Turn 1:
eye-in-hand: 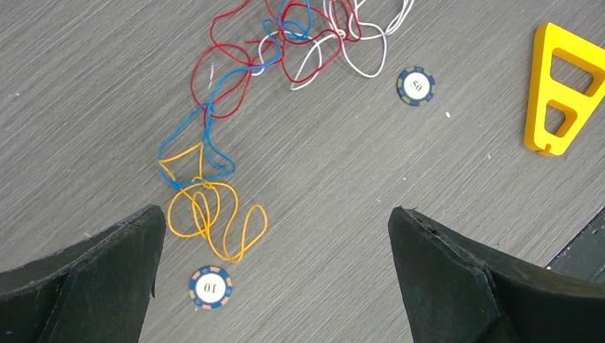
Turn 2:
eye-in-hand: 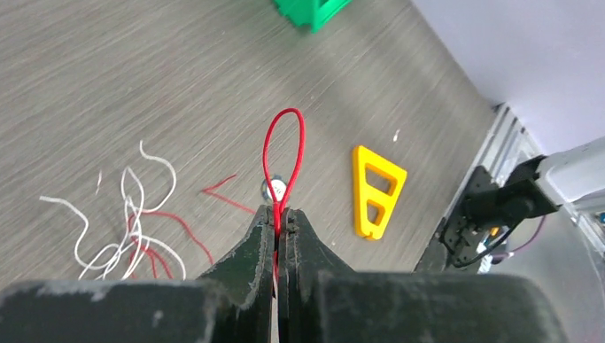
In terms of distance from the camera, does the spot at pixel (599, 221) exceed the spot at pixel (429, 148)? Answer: yes
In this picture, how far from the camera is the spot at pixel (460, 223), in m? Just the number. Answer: 0.648
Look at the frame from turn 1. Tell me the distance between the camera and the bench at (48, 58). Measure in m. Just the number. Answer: 0.342
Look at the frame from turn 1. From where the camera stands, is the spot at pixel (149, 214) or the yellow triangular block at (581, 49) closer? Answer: spot at pixel (149, 214)
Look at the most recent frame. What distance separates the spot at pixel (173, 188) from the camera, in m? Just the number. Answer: 0.419
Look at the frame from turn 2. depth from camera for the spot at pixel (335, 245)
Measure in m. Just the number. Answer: 0.516
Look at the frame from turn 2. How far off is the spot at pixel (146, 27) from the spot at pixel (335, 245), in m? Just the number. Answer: 0.364
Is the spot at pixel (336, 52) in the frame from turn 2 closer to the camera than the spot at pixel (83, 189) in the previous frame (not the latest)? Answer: no
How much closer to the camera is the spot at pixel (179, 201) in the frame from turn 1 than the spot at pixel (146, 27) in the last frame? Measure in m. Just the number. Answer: 0.096
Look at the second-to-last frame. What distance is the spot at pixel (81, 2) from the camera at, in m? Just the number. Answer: 0.346
